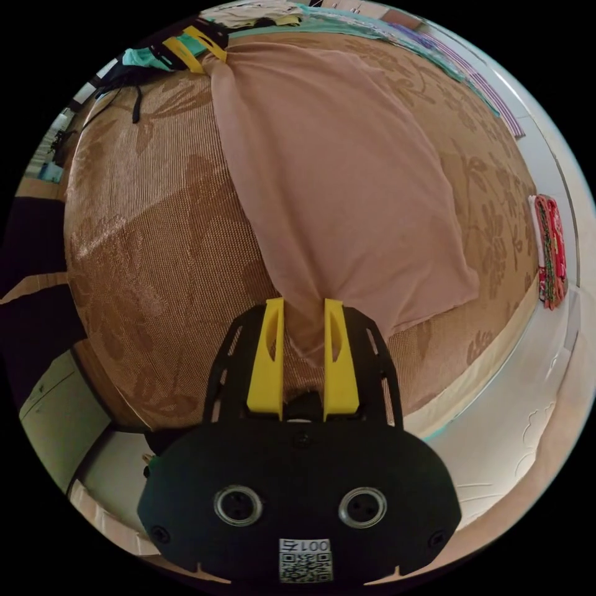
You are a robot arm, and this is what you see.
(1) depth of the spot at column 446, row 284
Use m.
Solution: 0.225m
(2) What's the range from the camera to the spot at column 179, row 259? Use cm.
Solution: 17.6cm
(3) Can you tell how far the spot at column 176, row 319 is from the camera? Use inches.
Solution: 7.4in
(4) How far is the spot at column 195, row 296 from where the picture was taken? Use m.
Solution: 0.187m
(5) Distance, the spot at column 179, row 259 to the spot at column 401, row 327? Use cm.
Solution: 30.7cm
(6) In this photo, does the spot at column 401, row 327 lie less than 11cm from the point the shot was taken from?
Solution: Nope
